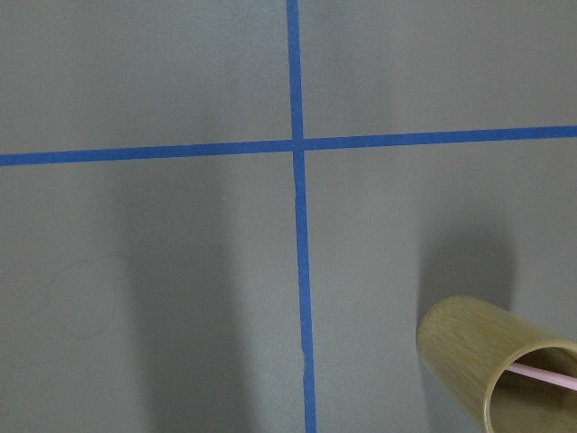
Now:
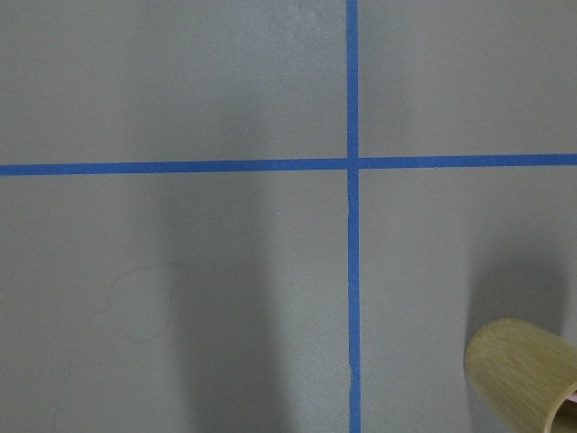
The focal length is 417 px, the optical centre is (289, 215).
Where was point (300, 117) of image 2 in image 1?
[242, 99]
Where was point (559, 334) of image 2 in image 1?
[508, 308]
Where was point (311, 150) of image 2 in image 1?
[255, 132]
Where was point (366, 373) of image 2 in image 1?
[319, 358]
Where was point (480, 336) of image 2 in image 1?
[430, 314]
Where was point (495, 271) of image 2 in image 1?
[444, 249]
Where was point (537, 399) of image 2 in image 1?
[478, 371]
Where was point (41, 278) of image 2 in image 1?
out of view
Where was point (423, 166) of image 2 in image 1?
[369, 145]
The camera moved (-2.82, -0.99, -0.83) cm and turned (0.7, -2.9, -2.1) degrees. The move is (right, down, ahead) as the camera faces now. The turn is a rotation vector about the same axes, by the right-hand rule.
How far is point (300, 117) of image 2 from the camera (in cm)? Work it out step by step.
Same point in image 1: (242, 99)
Lens distortion: small
Without the rotation = (242, 99) rotated by (-0.7, 2.9, 2.1) degrees = (268, 104)
Parallax in x = 268 - 300 = -32 px
Pixels from centre = 268 - 289 = -21 px
Depth = (focal length · move right - pixels from centre · move ahead) / parallax = (417 · (-2.82) - (-21) · (-0.83)) / (-32) = (-1175.94 - 17.43) / (-32) = -1193.37 / (-32) = 37.3 cm
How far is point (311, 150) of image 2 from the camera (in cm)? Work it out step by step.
Same point in image 1: (255, 132)
Lens distortion: small
Without the rotation = (255, 132) rotated by (-0.7, 2.9, 2.1) degrees = (279, 137)
Parallax in x = 279 - 311 = -32 px
Pixels from centre = 279 - 289 = -10 px
Depth = (focal length · move right - pixels from centre · move ahead) / parallax = (417 · (-2.82) - (-10) · (-0.83)) / (-32) = (-1175.94 - 8.3) / (-32) = -1184.24 / (-32) = 37.0 cm
